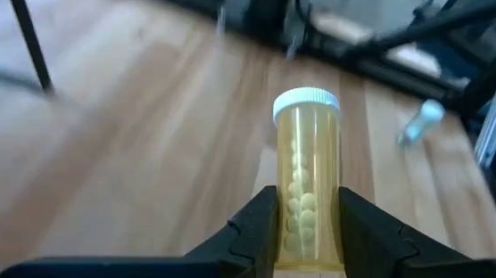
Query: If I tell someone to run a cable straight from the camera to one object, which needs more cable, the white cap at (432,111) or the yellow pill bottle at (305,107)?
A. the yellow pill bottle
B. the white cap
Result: B.
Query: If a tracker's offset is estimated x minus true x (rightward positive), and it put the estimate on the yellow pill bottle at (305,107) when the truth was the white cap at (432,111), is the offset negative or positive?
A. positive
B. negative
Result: B.
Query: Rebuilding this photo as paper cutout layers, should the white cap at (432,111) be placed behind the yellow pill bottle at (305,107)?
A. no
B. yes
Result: B.
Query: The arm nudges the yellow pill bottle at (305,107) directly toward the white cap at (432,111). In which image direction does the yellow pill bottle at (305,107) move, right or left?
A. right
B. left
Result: A.
